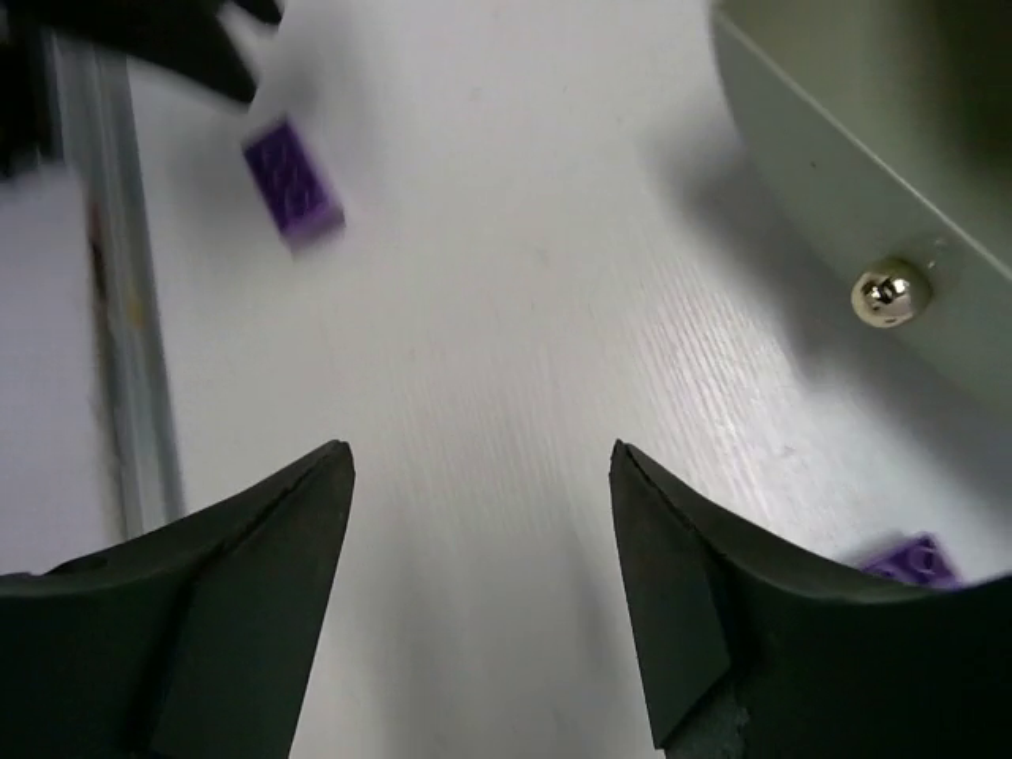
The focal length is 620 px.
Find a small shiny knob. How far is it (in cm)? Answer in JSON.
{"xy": [891, 293], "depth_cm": 19.6}
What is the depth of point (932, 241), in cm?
17.8
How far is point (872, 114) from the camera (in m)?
0.245
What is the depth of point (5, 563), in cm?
31.6
